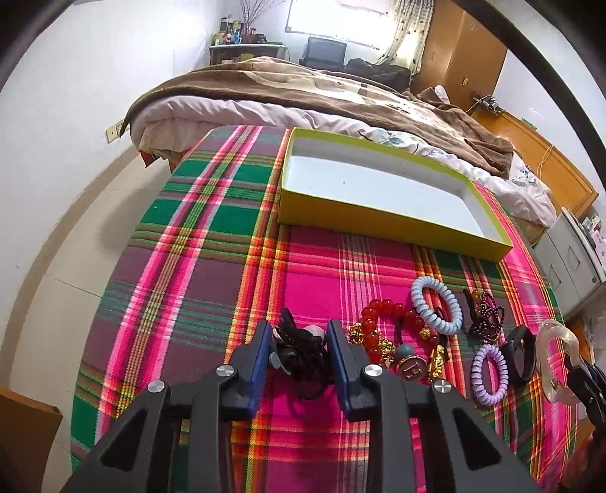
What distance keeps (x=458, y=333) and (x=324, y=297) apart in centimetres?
11.9

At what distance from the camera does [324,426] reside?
0.11m

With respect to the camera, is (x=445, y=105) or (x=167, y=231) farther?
(x=445, y=105)

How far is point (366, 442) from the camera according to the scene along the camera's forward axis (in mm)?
102

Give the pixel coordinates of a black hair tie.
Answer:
[303,356]

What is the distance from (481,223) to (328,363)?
30.0cm

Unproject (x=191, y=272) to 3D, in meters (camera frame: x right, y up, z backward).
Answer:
(-0.077, -0.005, -0.153)

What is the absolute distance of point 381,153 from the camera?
27.6cm

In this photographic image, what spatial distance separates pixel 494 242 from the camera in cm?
18.8

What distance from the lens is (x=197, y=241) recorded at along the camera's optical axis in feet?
0.56

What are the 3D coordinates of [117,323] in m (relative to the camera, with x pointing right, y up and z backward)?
(-0.124, -0.039, -0.118)

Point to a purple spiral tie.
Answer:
(489, 376)

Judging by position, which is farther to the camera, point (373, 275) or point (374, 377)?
point (373, 275)

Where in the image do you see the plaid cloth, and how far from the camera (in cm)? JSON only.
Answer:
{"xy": [189, 284], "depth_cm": 14.7}

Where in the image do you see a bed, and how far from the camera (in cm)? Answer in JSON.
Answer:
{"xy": [303, 91], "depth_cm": 70.0}

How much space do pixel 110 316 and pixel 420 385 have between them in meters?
0.18

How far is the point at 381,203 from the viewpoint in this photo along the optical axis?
233 mm

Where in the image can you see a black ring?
(521,353)

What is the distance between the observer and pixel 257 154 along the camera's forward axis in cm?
26.3

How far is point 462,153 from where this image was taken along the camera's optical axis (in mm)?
684

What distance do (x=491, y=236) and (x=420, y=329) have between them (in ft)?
0.68

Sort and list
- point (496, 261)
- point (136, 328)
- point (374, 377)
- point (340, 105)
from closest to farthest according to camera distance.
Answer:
point (374, 377) → point (136, 328) → point (496, 261) → point (340, 105)

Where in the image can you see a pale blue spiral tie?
(435, 307)
